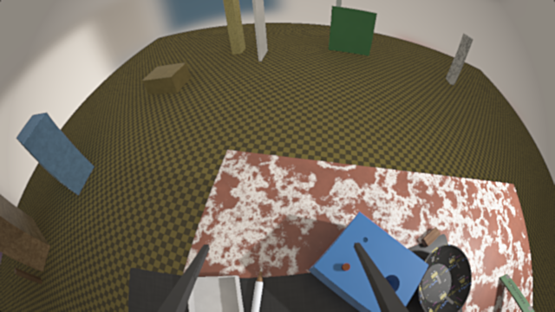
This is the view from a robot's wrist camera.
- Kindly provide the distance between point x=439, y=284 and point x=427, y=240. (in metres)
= 0.097
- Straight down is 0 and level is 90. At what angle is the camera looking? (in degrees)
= 38
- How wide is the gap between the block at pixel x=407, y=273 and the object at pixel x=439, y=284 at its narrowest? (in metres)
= 0.007
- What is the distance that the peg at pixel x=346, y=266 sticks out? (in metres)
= 0.007
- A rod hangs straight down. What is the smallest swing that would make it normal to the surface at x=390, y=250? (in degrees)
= 0
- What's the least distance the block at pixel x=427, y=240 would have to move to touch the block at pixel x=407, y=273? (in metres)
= 0.065
